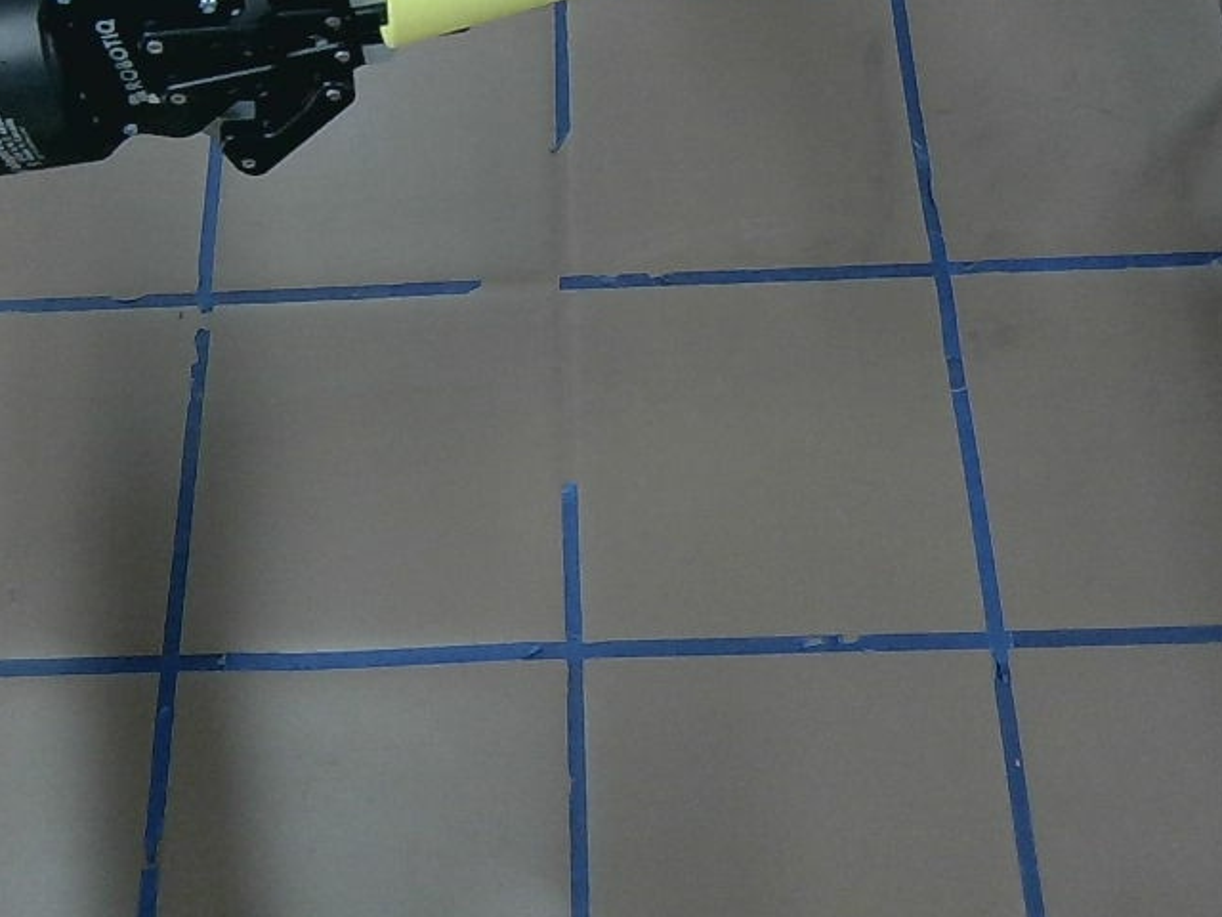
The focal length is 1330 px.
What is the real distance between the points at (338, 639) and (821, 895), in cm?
30.7
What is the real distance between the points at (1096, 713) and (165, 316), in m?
0.62
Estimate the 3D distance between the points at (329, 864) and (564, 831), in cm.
13.2
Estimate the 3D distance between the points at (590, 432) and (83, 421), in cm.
32.9
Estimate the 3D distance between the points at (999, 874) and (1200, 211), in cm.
44.3
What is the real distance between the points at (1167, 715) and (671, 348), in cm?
35.4
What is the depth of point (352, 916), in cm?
73.5
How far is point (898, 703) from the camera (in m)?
0.77
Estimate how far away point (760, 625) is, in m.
0.79
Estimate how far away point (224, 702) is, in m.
0.78
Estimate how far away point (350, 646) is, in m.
0.79
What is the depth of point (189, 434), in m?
0.85
